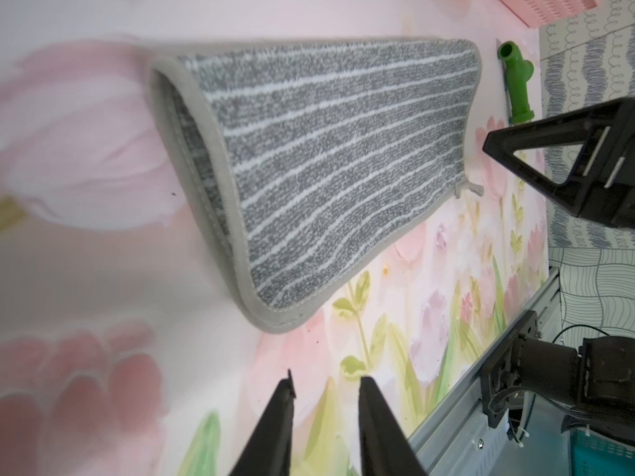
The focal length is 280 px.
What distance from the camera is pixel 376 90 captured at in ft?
0.60

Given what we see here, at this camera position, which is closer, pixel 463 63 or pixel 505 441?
pixel 463 63

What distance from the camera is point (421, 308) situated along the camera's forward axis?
242 mm

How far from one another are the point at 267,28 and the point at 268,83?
0.132 feet

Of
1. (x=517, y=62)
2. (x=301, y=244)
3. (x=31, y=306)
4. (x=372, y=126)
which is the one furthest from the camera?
(x=517, y=62)

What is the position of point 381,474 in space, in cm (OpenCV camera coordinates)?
(1.4, 4.9, 6.2)

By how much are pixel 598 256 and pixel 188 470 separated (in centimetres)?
70.8

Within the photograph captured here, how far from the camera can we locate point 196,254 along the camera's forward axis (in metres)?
0.13

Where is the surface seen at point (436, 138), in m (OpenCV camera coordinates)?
(0.105, -0.083, 0.244)

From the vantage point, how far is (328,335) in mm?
176

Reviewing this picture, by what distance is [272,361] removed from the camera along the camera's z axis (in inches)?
5.97

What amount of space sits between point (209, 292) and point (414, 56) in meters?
0.21

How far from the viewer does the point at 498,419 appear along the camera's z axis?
13.06 inches

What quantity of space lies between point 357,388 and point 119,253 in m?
0.16

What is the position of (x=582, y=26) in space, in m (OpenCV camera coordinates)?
(0.472, -0.352, 0.480)

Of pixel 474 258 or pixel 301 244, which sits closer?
pixel 301 244

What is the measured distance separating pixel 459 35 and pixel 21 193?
360 mm

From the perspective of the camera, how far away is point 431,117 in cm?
23.5

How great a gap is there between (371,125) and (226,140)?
106 millimetres

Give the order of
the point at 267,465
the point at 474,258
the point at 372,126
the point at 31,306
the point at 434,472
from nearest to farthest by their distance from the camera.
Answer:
the point at 267,465, the point at 31,306, the point at 372,126, the point at 434,472, the point at 474,258

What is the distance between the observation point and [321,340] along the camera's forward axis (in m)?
0.17

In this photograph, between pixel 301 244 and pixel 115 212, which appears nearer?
pixel 115 212

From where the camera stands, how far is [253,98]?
0.401 ft
